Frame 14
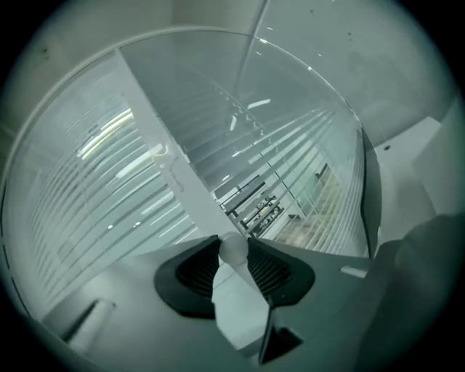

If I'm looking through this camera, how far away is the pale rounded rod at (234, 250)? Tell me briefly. Roughly 9.9 cm from the viewpoint.
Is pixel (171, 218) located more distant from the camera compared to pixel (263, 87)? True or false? False.
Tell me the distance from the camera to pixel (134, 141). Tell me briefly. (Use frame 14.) Somewhere near 13.1 cm.
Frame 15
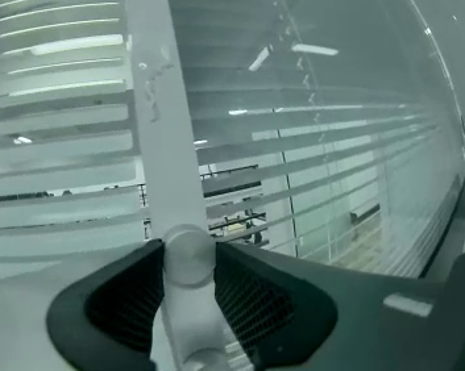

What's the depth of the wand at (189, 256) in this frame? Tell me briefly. 10.7 cm.
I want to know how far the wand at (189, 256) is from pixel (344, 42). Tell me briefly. Close to 35.8 cm.
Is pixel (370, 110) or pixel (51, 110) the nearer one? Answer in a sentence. Pixel (51, 110) sits closer.
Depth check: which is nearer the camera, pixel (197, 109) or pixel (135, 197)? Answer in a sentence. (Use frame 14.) Pixel (135, 197) is nearer the lens.
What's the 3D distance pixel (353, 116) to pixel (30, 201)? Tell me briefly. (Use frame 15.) 34.9 cm or so.
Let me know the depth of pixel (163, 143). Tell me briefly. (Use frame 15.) Roughly 10.6 cm.
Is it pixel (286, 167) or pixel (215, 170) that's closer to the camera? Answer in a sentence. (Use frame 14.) Pixel (215, 170) is in front.
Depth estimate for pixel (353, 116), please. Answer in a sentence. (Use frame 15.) It's about 24.4 cm away.
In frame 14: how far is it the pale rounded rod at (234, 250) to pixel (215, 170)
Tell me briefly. Best guess: 10.6 cm.
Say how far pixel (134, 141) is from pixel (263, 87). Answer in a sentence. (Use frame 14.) My estimate is 35.4 cm.
